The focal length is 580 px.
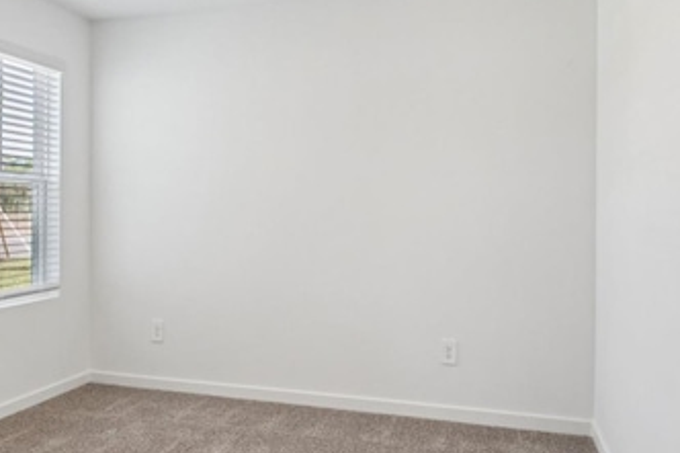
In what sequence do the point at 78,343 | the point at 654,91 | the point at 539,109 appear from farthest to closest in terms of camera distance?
1. the point at 78,343
2. the point at 539,109
3. the point at 654,91

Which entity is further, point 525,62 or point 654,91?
point 525,62

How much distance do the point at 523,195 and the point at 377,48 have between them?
115 cm

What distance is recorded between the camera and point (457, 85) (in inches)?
126

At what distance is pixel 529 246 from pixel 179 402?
2212 millimetres

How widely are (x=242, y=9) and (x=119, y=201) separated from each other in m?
1.46

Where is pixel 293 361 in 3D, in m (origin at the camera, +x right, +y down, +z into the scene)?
(-0.28, 0.80, 3.50)

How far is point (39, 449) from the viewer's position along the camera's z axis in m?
2.78

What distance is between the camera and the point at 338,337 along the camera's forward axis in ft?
11.2

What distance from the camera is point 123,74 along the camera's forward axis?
12.3ft

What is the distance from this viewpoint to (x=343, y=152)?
3.37m

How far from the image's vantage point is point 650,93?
1908 mm

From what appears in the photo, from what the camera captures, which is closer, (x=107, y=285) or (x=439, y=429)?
(x=439, y=429)

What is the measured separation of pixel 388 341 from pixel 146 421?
140cm

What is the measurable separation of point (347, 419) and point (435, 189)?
1.36 metres

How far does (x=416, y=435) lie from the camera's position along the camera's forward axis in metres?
3.02

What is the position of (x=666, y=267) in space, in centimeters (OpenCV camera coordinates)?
(96, 12, 174)

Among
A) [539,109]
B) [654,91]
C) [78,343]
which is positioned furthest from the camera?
[78,343]

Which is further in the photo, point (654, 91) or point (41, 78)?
point (41, 78)

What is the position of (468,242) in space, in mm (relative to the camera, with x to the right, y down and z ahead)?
(694, 87, 3199)

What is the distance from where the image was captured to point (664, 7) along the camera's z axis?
1.74m

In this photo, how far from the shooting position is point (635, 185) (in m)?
2.12

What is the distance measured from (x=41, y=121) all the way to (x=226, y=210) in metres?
1.23
